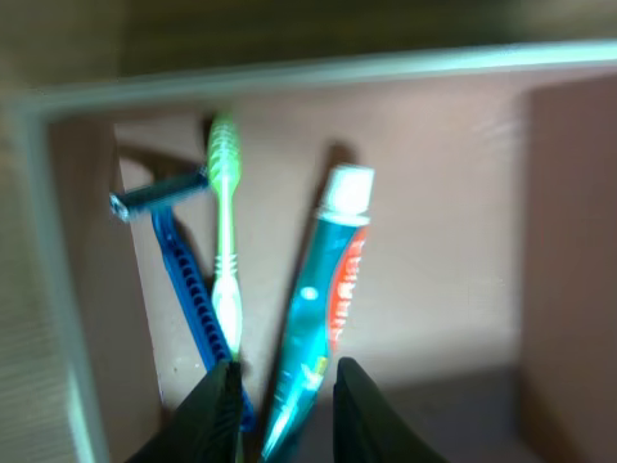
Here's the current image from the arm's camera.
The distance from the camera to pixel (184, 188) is 16 cm.
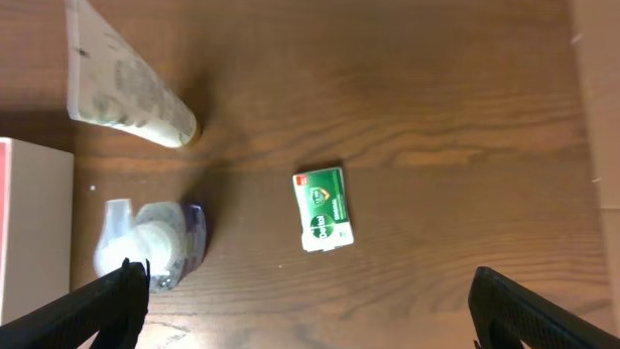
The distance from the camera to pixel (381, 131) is 41 cm.
